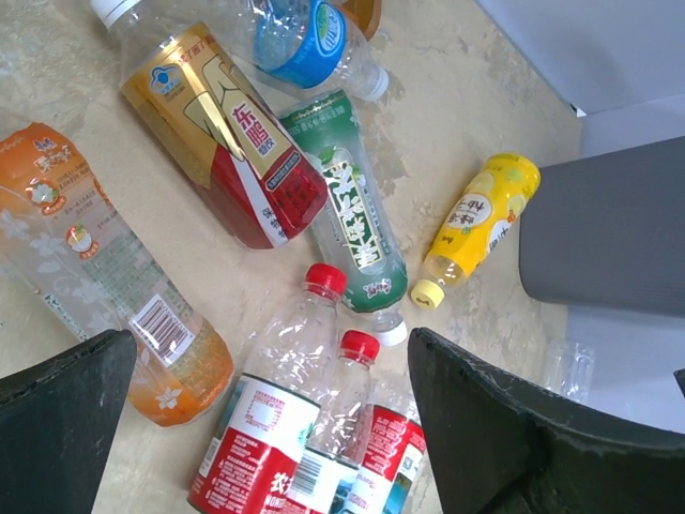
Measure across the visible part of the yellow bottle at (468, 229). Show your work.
Actual span ≈ 5.7 cm
Endpoints: (449, 215), (493, 247)
Span in the image = √((493 - 449)² + (247 - 215)²) = 54 px
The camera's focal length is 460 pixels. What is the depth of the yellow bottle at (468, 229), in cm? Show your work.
Distance from the camera = focal length · actual span / span in the image = 460 · 5.7 / 54 = 48.6 cm
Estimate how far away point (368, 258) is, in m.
0.366
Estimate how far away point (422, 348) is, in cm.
13.2
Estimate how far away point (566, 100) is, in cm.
80.3
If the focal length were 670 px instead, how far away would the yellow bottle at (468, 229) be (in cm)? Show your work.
Distance from the camera = focal length · actual span / span in the image = 670 · 5.7 / 54 = 70.7 cm
